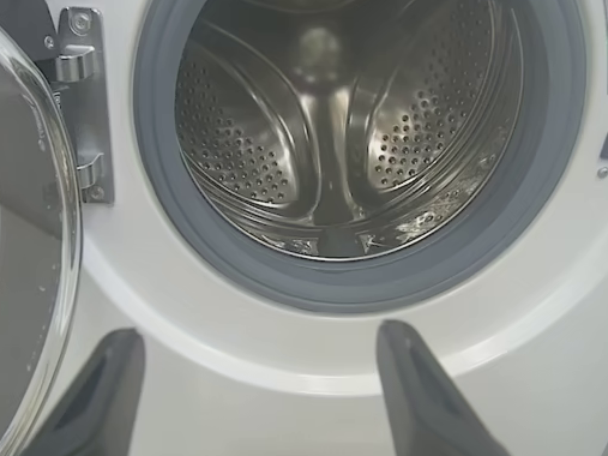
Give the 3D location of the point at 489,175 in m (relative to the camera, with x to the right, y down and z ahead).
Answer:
(0.150, -0.042, 0.492)

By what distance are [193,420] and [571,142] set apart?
39.6cm

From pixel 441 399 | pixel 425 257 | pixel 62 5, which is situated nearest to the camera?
pixel 441 399

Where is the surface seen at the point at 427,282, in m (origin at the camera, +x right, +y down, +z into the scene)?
(0.104, 0.046, 0.515)

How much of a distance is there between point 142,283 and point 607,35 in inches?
15.50

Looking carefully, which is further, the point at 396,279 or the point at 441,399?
the point at 396,279

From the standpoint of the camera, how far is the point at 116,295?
0.475 meters

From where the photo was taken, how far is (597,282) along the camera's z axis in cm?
50.1

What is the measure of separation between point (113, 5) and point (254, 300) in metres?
0.254

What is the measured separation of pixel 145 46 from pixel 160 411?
1.048 ft

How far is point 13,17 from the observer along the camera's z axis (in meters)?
0.322

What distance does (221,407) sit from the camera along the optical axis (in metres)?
0.537

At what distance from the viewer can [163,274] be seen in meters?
0.484

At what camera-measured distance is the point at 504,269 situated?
514 mm

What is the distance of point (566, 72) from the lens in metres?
0.433

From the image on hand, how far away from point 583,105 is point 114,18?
339 mm

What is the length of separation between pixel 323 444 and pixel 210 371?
5.47 inches

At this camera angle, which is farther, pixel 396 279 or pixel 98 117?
pixel 396 279

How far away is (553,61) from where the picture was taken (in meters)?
0.429

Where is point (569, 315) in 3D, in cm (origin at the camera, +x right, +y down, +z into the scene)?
(22.3, 7.4, 51.4)

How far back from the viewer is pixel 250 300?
1.661 feet

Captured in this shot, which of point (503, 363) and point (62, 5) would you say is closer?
point (62, 5)

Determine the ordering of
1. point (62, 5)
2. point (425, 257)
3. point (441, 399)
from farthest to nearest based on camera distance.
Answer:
1. point (425, 257)
2. point (62, 5)
3. point (441, 399)
